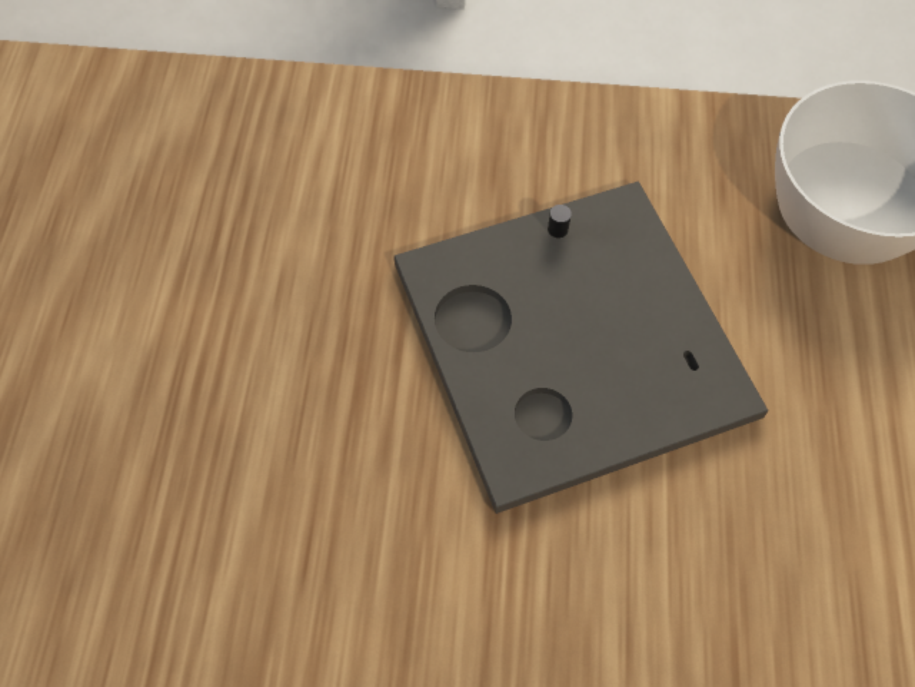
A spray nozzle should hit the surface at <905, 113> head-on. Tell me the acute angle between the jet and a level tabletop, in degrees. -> 11°
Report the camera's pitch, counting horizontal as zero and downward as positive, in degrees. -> 62°
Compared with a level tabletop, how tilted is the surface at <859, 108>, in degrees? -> 77°
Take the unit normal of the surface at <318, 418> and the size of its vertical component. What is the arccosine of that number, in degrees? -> 0°
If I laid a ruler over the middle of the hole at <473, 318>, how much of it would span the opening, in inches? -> 1.6 inches
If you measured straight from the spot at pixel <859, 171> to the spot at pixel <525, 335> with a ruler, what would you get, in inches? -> 8.7 inches
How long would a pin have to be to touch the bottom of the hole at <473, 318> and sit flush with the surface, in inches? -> 0.3 inches
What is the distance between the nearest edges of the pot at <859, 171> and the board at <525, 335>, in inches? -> 2.4 inches
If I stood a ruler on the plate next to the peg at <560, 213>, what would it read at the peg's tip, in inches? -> 0.6 inches
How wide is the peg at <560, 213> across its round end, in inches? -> 0.4 inches
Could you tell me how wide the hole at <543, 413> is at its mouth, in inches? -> 1.1 inches
